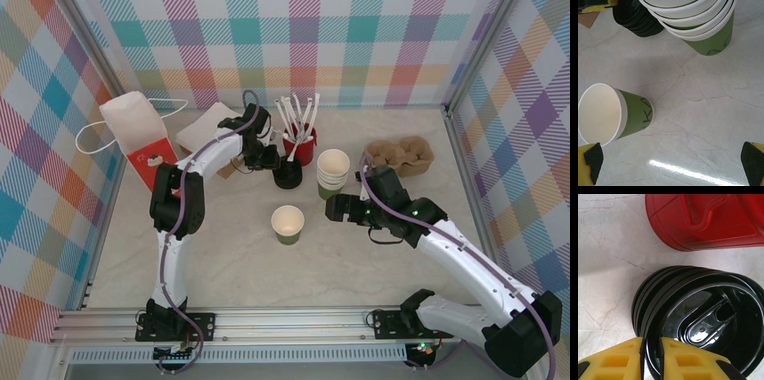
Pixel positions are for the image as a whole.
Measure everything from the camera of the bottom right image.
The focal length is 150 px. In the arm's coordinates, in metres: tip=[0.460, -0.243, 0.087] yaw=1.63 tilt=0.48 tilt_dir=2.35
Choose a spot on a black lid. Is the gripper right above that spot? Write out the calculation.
Black lid: at (703, 321)
Where the gripper would land: (651, 345)
Gap right in the picture ~ 0.046 m
Gap up in the picture ~ 0.005 m
Picture right, in the arm's axes = (cos(yaw), sin(yaw)) = (cos(1.63), sin(1.63)) = (-0.059, 0.998)
Picture up, in the arm's axes = (-sin(yaw), cos(yaw)) = (-0.998, -0.059)
Move = gap right * picture right + gap up * picture up = 0.046 * (-0.059, 0.998) + 0.005 * (-0.998, -0.059) = (-0.008, 0.046) m
Target = tip + move = (0.460, -0.243) + (-0.008, 0.046) = (0.452, -0.197) m
Length of the move = sqrt((-0.008)**2 + 0.046**2) = 0.047 m
Lined up (within 0.02 m)? 0.047 >= 0.02, so no
